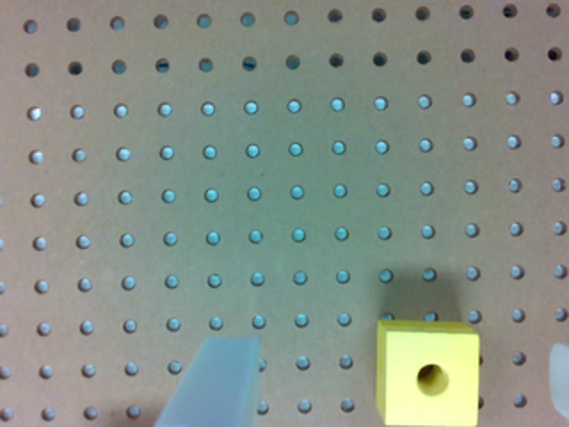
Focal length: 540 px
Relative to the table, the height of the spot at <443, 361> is 3 cm.
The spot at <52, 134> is 0 cm above the table.
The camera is 31 cm above the table.
